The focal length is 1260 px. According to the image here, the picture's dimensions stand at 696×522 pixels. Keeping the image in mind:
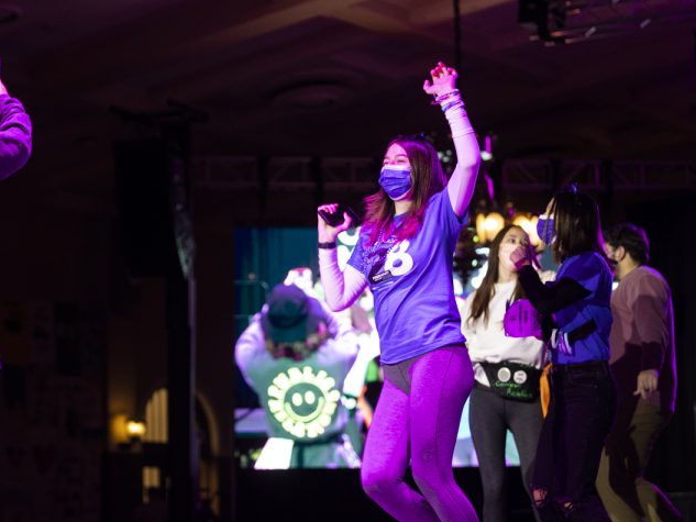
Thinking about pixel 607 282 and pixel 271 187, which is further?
pixel 271 187

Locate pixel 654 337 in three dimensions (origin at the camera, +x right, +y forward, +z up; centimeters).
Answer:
(123, 509, -31)

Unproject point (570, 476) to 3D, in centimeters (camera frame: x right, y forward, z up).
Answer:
(71, 409, -69)

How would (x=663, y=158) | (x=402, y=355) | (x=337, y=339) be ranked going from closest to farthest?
1. (x=402, y=355)
2. (x=337, y=339)
3. (x=663, y=158)

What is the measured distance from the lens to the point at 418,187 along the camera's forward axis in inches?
153

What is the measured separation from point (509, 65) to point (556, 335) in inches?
268

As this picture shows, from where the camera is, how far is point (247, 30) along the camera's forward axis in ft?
31.5

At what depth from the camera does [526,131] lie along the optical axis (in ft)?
42.6

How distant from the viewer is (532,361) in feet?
16.0

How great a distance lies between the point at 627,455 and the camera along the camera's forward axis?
4.97 m

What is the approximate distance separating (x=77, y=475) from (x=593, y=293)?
904 centimetres

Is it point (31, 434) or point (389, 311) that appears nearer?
point (389, 311)

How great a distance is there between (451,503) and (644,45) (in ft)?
24.6

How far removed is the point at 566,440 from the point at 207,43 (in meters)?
6.39

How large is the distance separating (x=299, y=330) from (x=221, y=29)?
2.81 metres

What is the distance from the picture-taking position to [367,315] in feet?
35.3

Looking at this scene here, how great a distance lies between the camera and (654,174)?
43.4 feet

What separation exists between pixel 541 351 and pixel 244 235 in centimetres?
719

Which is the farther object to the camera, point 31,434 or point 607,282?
point 31,434

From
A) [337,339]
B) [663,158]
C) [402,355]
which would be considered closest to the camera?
[402,355]

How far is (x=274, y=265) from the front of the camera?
1175cm

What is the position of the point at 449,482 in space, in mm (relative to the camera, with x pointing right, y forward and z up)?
(293, 3677, -644)

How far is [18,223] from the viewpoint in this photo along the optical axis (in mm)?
13834
